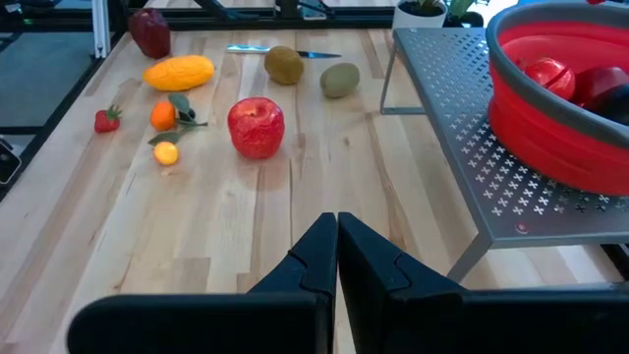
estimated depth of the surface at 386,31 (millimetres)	704
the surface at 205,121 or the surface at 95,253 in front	surface at 95,253
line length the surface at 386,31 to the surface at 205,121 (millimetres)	454
